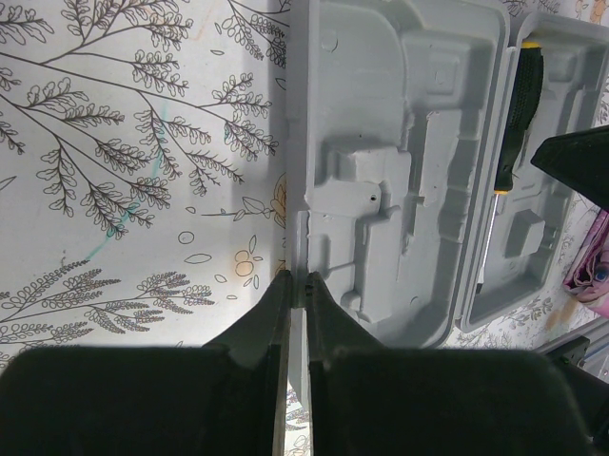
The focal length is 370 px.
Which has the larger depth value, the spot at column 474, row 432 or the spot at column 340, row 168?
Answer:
The spot at column 340, row 168.
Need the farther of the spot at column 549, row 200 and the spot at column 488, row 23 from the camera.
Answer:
The spot at column 549, row 200.
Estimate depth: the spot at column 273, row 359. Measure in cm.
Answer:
~6.7 centimeters.
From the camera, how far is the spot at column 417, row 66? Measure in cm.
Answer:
~17.9 centimeters.
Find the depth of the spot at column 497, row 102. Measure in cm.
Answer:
~19.7 centimeters.
